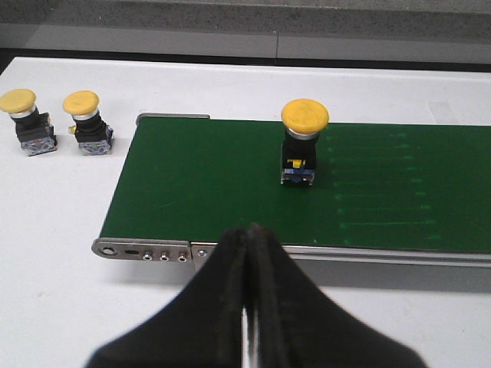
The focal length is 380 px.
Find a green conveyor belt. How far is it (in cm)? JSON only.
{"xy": [396, 187], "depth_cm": 34.5}
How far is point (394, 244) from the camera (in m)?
0.306
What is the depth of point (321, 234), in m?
0.312
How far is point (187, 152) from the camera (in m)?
0.374
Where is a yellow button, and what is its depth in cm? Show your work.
Pixel: (305, 116)
Opposite edges: (281, 116), (328, 116)
Span in pixels = 328 - 281 = 47 px
Actual span ≈ 3.8 cm
Depth = focal length · actual span / span in pixels = 380 · 3.8 / 47 = 30.7 cm
